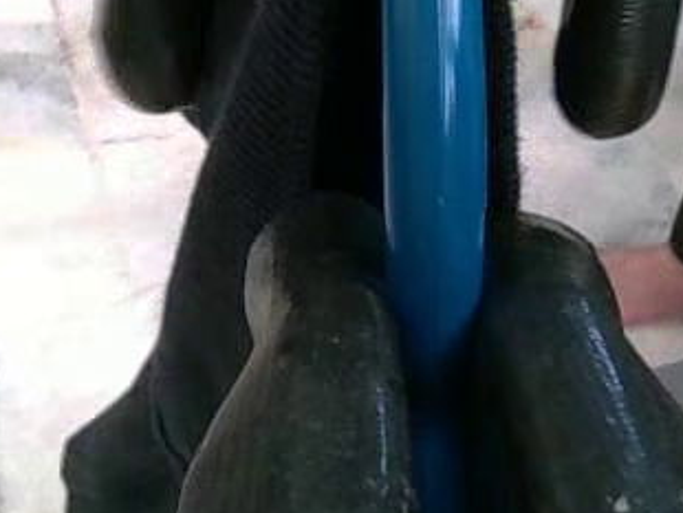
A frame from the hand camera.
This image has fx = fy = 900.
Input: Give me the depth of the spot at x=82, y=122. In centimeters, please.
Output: ~97.7 cm
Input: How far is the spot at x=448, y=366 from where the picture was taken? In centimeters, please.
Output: ~7.7 cm
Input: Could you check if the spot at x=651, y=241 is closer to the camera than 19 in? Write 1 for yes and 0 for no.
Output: 0
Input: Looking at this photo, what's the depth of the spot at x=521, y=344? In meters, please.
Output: ~0.070 m
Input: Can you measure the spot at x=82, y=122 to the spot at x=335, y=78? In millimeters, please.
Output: ~930 mm
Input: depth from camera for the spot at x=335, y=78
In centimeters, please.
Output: ~10.1 cm
